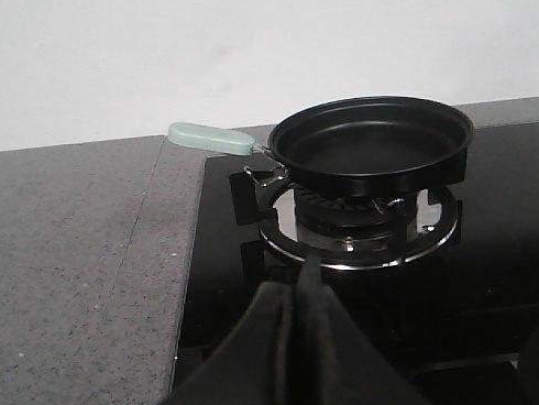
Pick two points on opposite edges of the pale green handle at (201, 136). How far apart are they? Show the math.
Physical size: about 6.2 cm
Endpoints: (169, 132), (254, 145)
Size in pixels = sqrt((254 - 169)^2 + (145 - 132)^2) = 86 px
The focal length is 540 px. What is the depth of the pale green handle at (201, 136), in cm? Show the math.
Distance = focal length * physical size / size in pixels = 540 * 6.2 / 86 = 38.9 cm
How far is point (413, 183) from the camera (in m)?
0.383
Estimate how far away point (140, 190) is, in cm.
58.7
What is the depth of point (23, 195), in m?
0.596
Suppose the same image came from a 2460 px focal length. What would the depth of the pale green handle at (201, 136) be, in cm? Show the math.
Distance = focal length * physical size / size in pixels = 2460 * 6.2 / 86 = 177.3 cm
